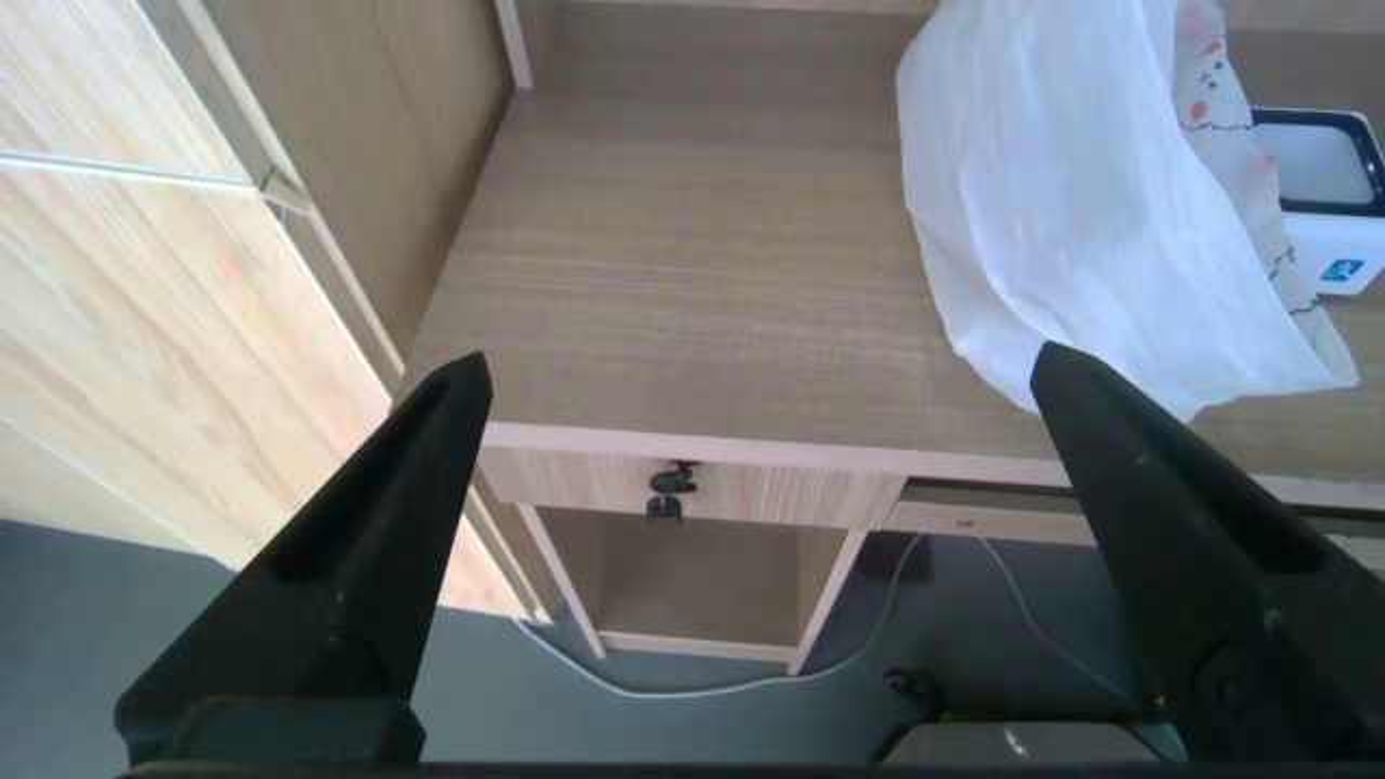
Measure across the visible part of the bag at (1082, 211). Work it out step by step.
True size ≈ 21.5 cm
Edge pixels: (923, 258), (1270, 158)
Apparent size = √((1270 − 923)² + (258 − 158)²) = 361 px
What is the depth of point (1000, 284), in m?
0.395
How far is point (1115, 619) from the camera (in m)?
1.038
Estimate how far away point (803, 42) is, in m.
0.634
